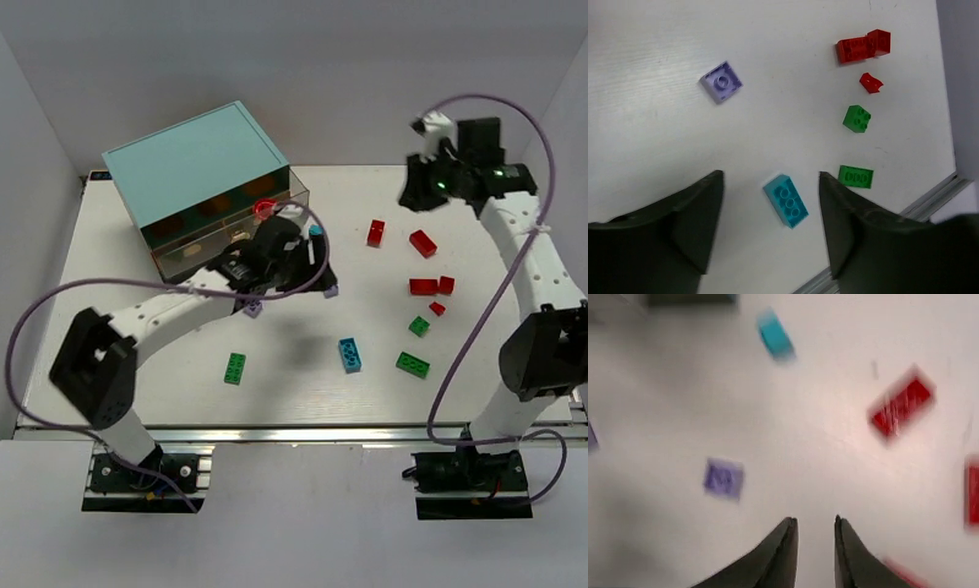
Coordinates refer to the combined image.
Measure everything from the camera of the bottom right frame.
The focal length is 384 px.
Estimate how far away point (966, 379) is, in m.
0.386
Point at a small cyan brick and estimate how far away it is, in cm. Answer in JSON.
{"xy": [775, 336], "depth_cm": 37.6}
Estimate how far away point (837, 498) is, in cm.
39.6
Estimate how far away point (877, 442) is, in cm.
39.4
